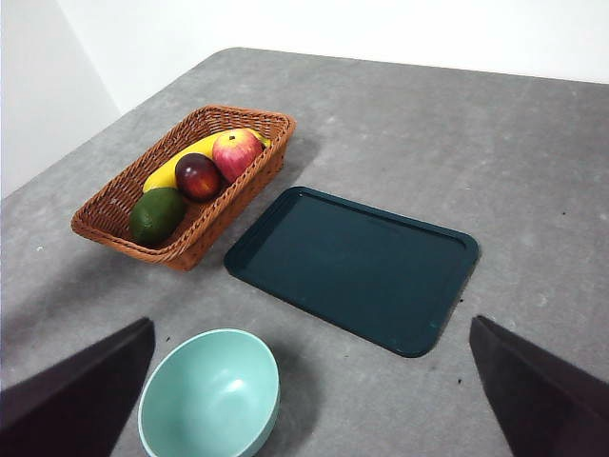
How far away does the red-orange apple-like fruit at pixel (236, 154) sit from the point where this was shot?
approx. 57.1 centimeters
Please determine how far apart the dark green tray at pixel (352, 267) and the banana at pixel (171, 163) are.
approx. 31.2 centimeters
How much further from the camera does the brown wicker basket at pixel (114, 206) appear to be than the dark green tray at pixel (352, 267)?
approx. 10.5 centimeters
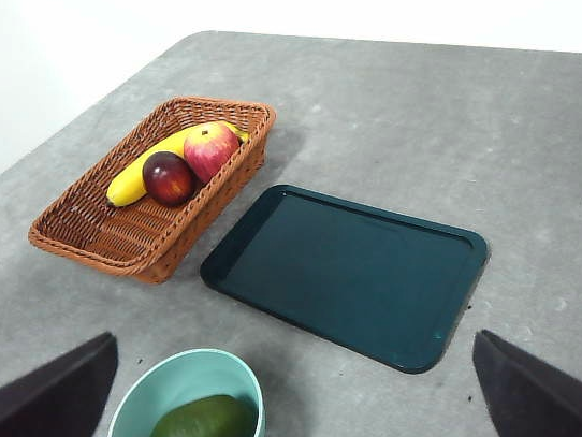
How far away does the surface at (292, 153) sit from the point where this was shot?
approx. 65.8 centimeters
Please determine how far apart the banana at pixel (137, 164) and the wicker basket at pixel (83, 232) are.
approx. 10.8 centimeters
How much further from the camera does the red-orange apple at pixel (211, 149) appear to be than the dark green tray at pixel (346, 276)?
approx. 8.8 centimeters
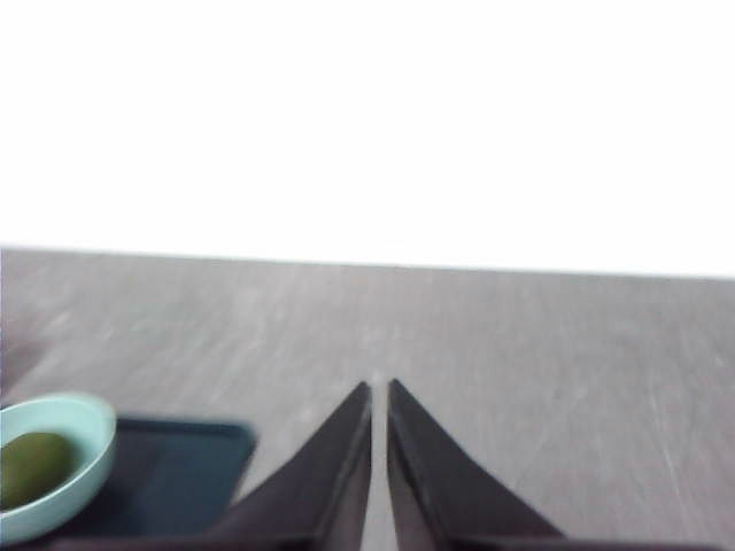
How far away does the tray at pixel (190, 471) sit from the point where this was shot?
approx. 44.1 centimeters
Please determine how far apart the surface at (64, 410) and the tray at pixel (190, 471) are.
approx. 11.5 centimeters
How much further from the camera does the surface at (20, 187) appear to be than the avocado at pixel (32, 465)?
approx. 43.9 centimeters
